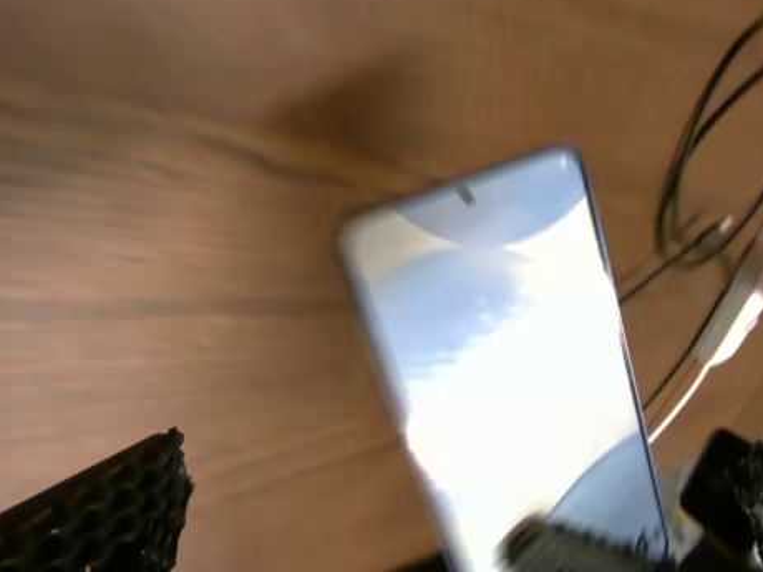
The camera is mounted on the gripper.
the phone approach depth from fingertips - 0.061 metres
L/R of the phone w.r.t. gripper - right
